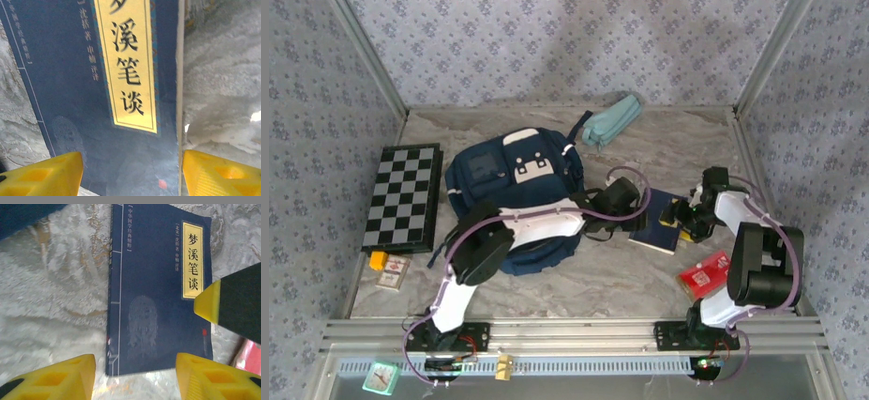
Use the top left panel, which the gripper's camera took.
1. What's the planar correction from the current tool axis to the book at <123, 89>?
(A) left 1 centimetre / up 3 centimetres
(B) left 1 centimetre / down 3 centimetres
(A) left 1 centimetre / up 3 centimetres
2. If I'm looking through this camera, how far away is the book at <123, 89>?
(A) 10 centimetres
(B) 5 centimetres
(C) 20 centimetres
(A) 10 centimetres
